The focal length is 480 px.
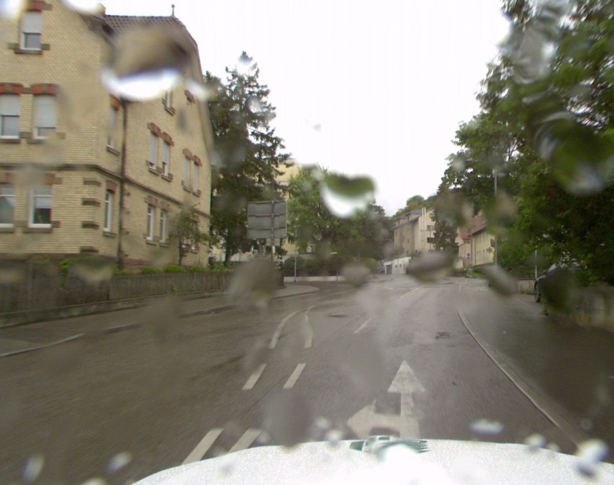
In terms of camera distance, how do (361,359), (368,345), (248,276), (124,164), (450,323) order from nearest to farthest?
(361,359)
(368,345)
(450,323)
(124,164)
(248,276)

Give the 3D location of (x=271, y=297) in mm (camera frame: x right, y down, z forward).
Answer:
(-1472, 2556, 22643)

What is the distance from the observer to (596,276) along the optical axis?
34.1ft

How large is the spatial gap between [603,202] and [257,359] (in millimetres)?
7022

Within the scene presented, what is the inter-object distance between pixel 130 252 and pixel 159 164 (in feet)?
14.9

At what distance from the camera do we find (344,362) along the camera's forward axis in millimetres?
7255

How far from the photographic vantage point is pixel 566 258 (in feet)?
38.7

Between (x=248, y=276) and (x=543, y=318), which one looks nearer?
(x=543, y=318)

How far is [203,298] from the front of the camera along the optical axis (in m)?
21.1

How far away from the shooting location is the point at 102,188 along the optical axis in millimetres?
18241

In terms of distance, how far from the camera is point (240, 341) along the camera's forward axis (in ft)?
32.3

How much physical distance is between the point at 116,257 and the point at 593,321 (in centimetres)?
1618

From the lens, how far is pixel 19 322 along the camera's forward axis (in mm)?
12323

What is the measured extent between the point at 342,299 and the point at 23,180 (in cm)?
1263

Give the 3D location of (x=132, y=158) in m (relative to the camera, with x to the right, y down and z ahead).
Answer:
(-6.58, -3.22, 20.16)

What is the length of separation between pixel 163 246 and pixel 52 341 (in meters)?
12.2

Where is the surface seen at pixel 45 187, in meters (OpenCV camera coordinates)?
(-8.69, -1.83, 18.07)

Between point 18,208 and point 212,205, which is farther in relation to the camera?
point 212,205

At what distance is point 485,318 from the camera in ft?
38.4

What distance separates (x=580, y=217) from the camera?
373 inches

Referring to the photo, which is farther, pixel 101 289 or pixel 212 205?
pixel 212 205

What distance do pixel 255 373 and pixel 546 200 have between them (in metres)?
6.92

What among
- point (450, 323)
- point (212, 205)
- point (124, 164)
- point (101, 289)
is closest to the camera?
point (450, 323)
